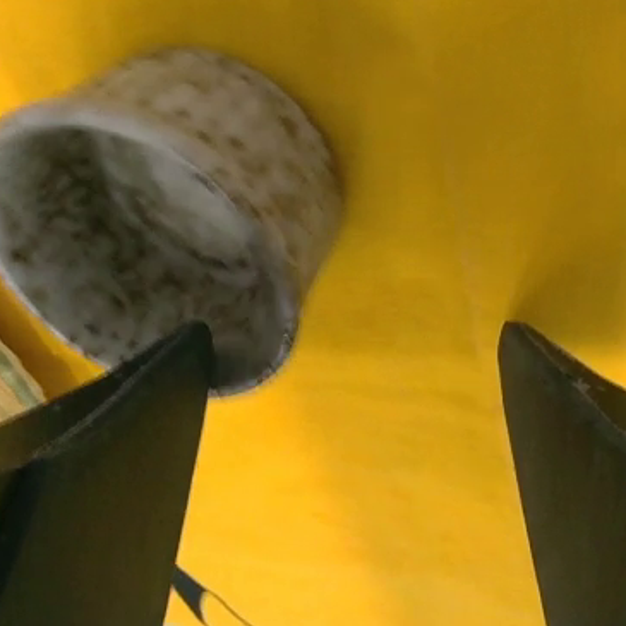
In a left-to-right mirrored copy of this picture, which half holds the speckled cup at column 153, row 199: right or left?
right

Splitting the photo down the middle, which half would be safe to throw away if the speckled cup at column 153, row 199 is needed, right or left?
right

